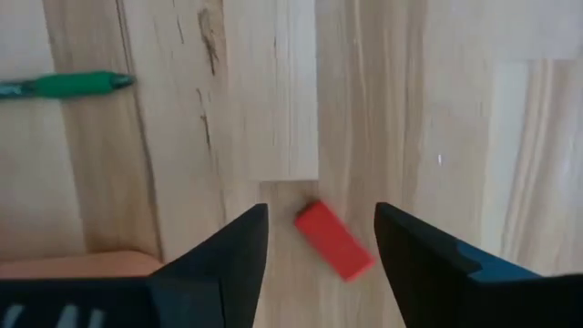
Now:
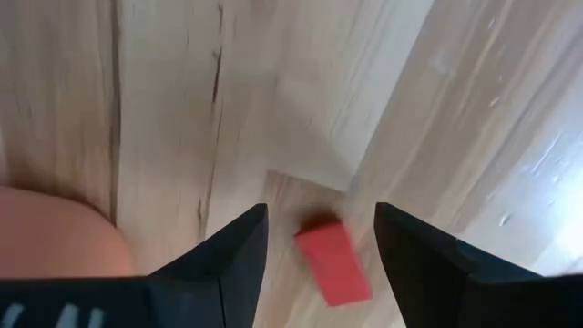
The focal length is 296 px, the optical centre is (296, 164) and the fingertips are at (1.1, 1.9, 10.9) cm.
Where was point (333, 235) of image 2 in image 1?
[321, 212]
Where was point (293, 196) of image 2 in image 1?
[282, 194]
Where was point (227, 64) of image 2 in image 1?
[211, 122]
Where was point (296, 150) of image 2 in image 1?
[272, 161]
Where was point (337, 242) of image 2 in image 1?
[326, 218]
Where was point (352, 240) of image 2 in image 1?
[337, 214]
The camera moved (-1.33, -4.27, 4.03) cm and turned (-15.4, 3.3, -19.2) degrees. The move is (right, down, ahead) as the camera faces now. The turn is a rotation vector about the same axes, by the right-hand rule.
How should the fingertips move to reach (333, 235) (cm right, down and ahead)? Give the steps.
Match in image 1: (321, 212)
Lens distortion: small
Corrected for the turn = (321, 212) rotated by (15.4, -3.3, 19.2) degrees = (300, 136)
Disparity in y = 136 - 235 = -99 px
Pixels from centre = 136 - 164 = -28 px
Depth = (focal length · move down - pixels from centre · move ahead) / disparity = (296 · (-4.27) - (-28) · 4.03) / (-99) = (-1263.92 - (-112.84)) / (-99) = -1151.08 / (-99) = 11.6 cm
Right of the camera = (x - centre x) · depth / focal length = (333 - 296) · 11.6 / 296 = 1.4 cm
Down from the camera = (y - centre y) · depth / focal length = (235 - 164) · 11.6 / 296 = 2.8 cm
From the fingertips = (right, down, depth) - fingertips = (1.4, 2.8, 11.6) - (1.1, 1.9, 10.9) = (0.3, 0.9, 0.7) cm
Between the fingers? maybe
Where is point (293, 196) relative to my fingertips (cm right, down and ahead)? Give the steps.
Match in image 1: (282, 194)
Lens distortion: small
Corrected for the turn = (282, 194) rotated by (15.4, -3.3, 19.2) degrees = (269, 106)
Disparity in y = 106 - 196 = -90 px
Pixels from centre = 106 - 164 = -58 px
Depth = (focal length · move down - pixels from centre · move ahead) / disparity = (296 · (-4.27) - (-58) · 4.03) / (-90) = (-1263.92 - (-233.74)) / (-90) = -1030.18 / (-90) = 11.4 cm
Right of the camera = (x - centre x) · depth / focal length = (293 - 296) · 11.4 / 296 = -0.1 cm
Down from the camera = (y - centre y) · depth / focal length = (196 - 164) · 11.4 / 296 = 1.2 cm
From the fingertips = (right, down, depth) - fingertips = (-0.1, 1.2, 11.4) - (1.1, 1.9, 10.9) = (-1.2, -0.7, 0.5) cm
Between the fingers? maybe
